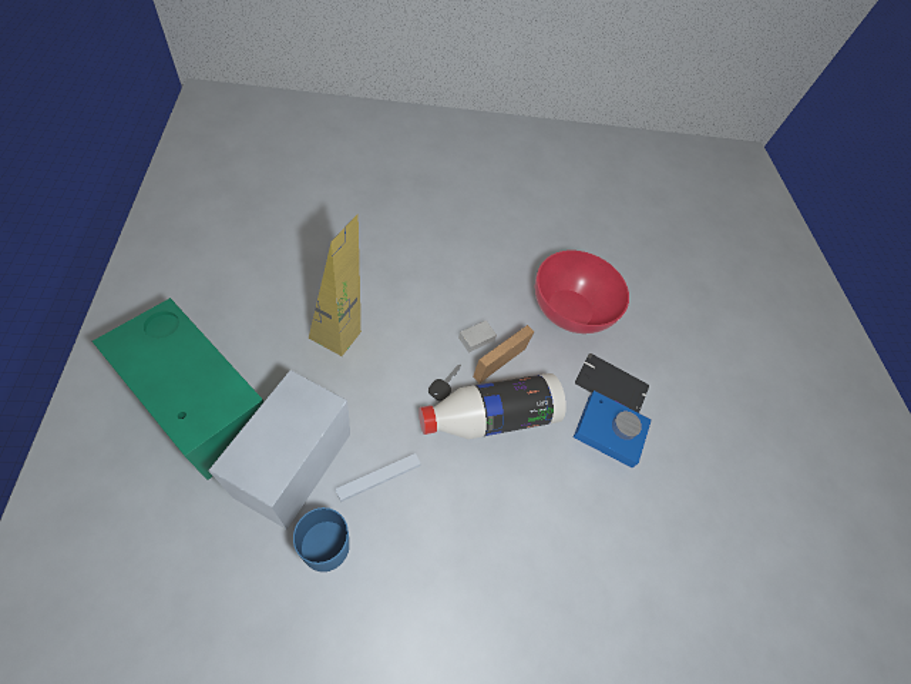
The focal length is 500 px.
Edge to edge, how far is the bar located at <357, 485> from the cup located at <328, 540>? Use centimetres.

2.1

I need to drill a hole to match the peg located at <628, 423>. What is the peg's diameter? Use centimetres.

3.1

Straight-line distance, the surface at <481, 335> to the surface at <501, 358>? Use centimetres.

4.9

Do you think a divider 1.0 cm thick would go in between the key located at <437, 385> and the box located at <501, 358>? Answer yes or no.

yes

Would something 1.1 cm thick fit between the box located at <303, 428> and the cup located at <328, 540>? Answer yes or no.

yes

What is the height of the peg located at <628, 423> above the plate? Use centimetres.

1.1

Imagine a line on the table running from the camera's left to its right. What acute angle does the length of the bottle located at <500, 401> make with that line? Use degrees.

14

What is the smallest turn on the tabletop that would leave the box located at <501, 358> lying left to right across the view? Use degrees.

41

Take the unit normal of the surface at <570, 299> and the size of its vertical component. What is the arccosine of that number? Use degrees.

0

